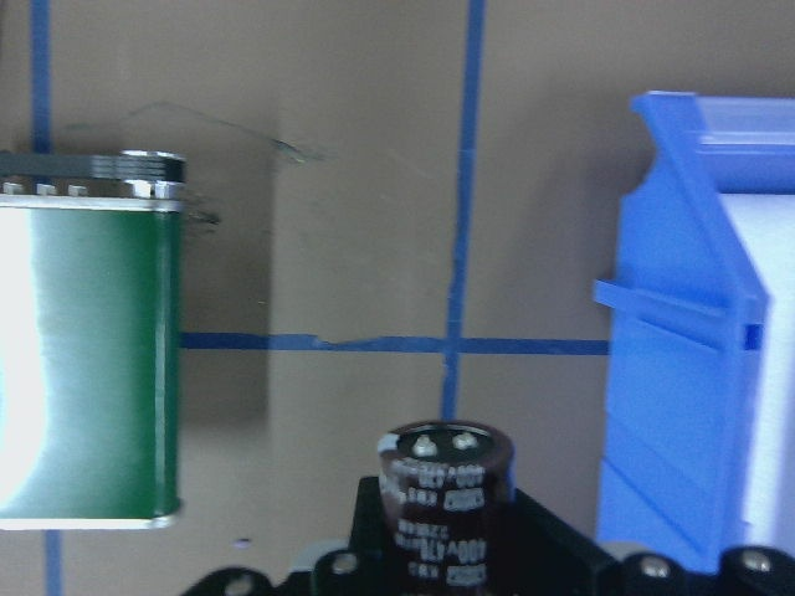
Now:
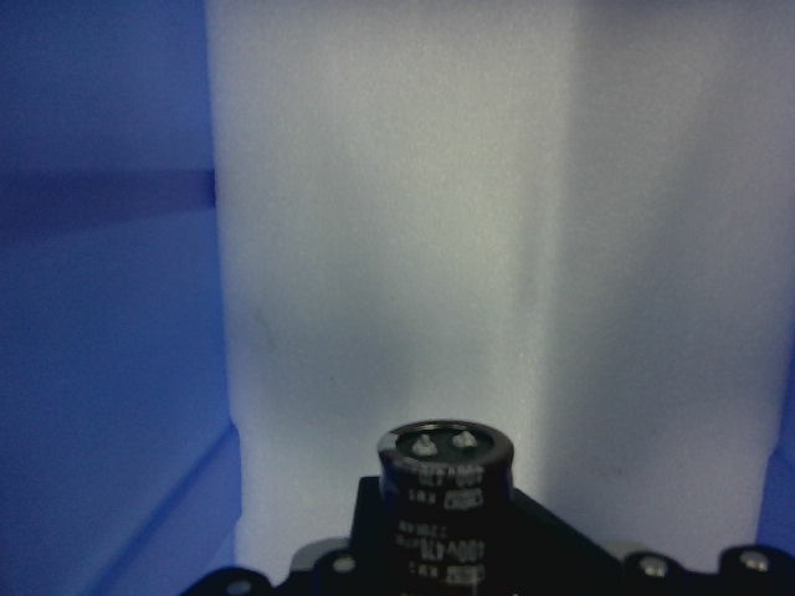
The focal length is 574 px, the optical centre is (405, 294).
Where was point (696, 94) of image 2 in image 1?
out of view
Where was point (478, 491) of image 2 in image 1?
moved
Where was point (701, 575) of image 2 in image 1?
on the gripper
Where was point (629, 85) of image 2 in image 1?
out of view
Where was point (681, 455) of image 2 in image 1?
out of view
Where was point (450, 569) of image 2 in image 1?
moved
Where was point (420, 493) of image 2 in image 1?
moved
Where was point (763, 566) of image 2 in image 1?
on the gripper
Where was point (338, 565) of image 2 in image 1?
on the gripper
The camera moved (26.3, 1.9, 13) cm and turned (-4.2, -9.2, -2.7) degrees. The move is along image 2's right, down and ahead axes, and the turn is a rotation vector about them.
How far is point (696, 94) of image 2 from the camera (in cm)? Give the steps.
Match in image 1: out of view, so can't triangulate
Depth ≈ 16.9 cm
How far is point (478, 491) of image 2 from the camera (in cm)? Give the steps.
Match in image 1: it moved, so can't triangulate
Depth ≈ 11.2 cm
